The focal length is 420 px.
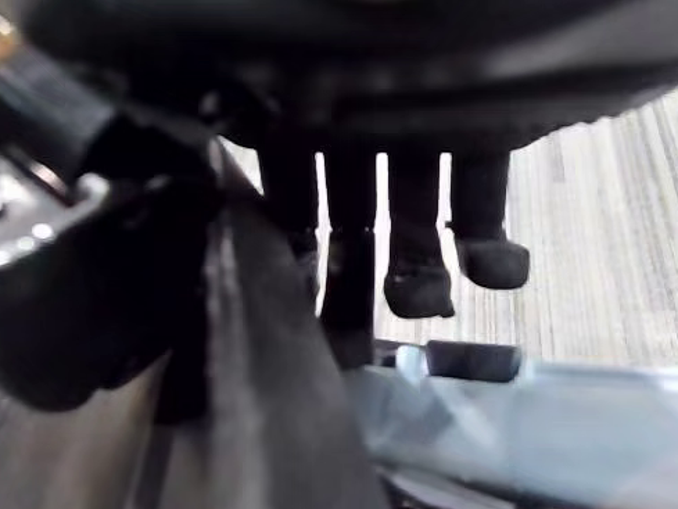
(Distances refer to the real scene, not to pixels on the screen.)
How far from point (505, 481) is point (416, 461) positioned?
1.8 cm

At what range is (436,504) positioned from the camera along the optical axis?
8.4 centimetres

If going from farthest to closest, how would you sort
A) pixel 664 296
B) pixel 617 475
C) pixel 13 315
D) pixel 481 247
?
pixel 664 296, pixel 481 247, pixel 617 475, pixel 13 315

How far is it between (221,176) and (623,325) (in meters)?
0.59

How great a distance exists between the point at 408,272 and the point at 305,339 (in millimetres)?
56

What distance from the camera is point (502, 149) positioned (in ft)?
0.26

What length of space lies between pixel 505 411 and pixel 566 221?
1.957 ft

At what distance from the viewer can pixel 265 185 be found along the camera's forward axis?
0.323 ft

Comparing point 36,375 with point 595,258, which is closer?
point 36,375

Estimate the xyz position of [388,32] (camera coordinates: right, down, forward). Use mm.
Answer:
(5, -24, 46)

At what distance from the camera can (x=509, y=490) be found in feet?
0.26

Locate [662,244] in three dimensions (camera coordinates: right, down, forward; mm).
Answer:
(411, -12, 532)

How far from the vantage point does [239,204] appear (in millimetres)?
70

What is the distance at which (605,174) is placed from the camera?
598 mm

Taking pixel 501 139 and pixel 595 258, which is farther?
pixel 595 258

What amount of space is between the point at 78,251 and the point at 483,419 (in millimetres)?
75

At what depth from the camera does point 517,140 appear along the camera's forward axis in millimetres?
76

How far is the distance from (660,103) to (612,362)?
386mm

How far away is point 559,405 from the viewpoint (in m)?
0.08

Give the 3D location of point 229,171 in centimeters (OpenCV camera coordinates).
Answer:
(-2.0, -1.5, 7.8)

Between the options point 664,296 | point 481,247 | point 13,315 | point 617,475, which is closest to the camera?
point 13,315

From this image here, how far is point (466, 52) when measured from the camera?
4.9 centimetres
